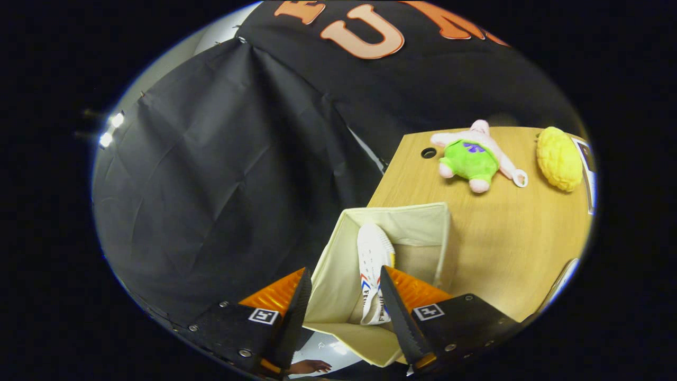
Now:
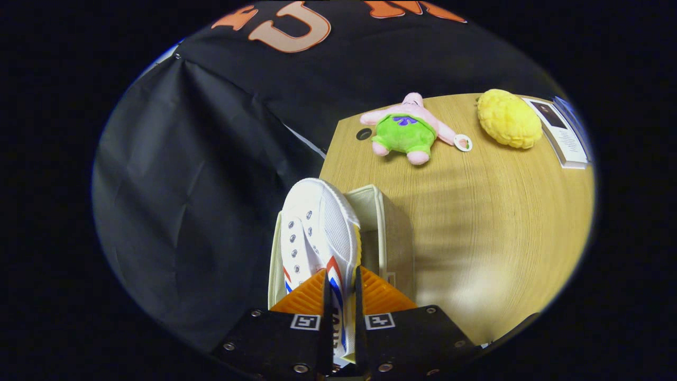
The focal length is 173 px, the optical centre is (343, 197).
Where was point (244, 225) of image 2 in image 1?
[290, 217]
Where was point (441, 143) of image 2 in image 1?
[500, 175]
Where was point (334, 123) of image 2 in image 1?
[399, 136]
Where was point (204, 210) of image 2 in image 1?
[255, 195]
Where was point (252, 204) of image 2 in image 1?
[304, 198]
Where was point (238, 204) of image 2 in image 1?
[290, 196]
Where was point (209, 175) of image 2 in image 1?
[268, 162]
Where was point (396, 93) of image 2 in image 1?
[459, 115]
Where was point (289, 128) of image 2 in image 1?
[352, 132]
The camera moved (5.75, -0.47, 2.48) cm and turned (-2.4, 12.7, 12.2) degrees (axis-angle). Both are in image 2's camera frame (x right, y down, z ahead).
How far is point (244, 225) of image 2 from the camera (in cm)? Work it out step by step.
Match in image 1: (290, 217)
Lens distortion: too large to triangulate
Estimated depth ~ 64.5 cm
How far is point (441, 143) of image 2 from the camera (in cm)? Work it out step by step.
Match in image 1: (500, 175)
Lens distortion: too large to triangulate
Estimated depth ~ 33.1 cm
